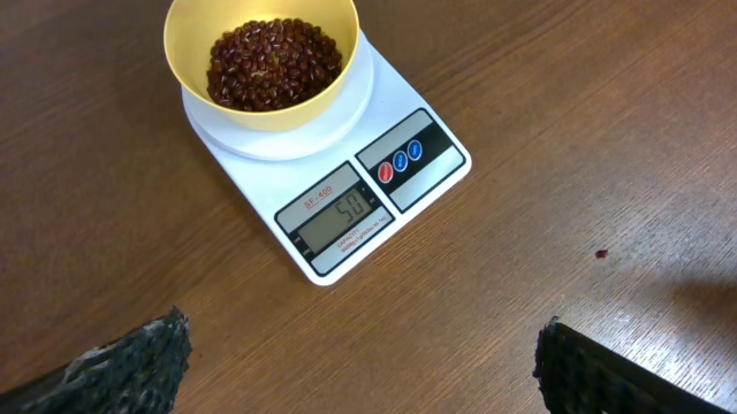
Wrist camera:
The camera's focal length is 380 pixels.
the scale at <339, 177> lateral offset from the fingertips (m; use signs: + is right)	-0.021
the pale-yellow bowl at <198, 17> L/R of the fingertips	left
gripper-frame vertical shift to the pale-yellow bowl at <198, 17> (m; count up as positive)	0.077
the scale at <339, 177> approach depth from the gripper tips (m)	0.183
side offset from the jaws to the display at <349, 208> (m; count right as positive)	-0.014
the display at <349, 208> along-axis offset from fingertips (m)	0.171
